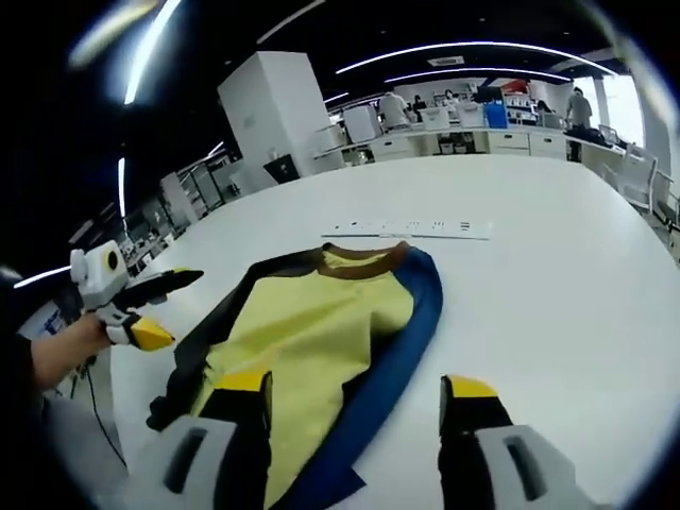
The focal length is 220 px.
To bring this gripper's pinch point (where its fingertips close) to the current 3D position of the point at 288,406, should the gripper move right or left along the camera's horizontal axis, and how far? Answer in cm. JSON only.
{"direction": "left", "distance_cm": 6.0}

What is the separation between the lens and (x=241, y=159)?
275.8 centimetres

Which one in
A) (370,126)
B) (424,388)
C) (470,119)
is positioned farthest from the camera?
(370,126)

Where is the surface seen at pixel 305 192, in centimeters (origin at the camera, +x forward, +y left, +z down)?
(79.9, 17.8, -30.1)

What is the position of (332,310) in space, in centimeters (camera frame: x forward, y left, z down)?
(22.9, 2.1, 4.0)

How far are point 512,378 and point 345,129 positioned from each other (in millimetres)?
2533

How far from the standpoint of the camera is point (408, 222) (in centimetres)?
36.4

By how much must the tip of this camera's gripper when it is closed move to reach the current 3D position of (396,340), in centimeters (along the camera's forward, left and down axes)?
(4.1, -2.4, -0.1)

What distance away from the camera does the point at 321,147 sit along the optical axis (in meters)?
2.343

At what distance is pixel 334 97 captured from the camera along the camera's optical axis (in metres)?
4.769

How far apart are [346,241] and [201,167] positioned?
6.862 metres

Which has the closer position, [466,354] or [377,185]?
[466,354]

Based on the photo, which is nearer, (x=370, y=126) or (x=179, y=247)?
(x=179, y=247)

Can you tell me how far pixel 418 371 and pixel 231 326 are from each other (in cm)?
22.7

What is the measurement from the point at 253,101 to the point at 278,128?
60.5cm

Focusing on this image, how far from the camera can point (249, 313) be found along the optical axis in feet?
0.801

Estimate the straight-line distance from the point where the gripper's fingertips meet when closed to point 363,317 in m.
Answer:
0.049

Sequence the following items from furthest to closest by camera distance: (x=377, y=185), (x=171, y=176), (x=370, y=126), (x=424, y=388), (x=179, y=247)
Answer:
(x=171, y=176) > (x=370, y=126) > (x=179, y=247) > (x=377, y=185) > (x=424, y=388)

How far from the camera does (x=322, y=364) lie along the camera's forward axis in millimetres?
168

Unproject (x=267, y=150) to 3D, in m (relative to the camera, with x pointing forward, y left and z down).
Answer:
(2.482, 1.124, -1.607)

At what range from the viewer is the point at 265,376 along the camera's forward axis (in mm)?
94

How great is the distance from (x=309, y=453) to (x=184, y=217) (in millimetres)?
6548

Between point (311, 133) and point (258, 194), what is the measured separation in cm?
188.6

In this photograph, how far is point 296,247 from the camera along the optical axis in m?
0.420

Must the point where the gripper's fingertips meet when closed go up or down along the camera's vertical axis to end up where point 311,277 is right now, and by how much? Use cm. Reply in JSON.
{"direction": "up", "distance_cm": 4.7}

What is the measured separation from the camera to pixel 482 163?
54.8 cm

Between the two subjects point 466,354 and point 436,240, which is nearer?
point 466,354
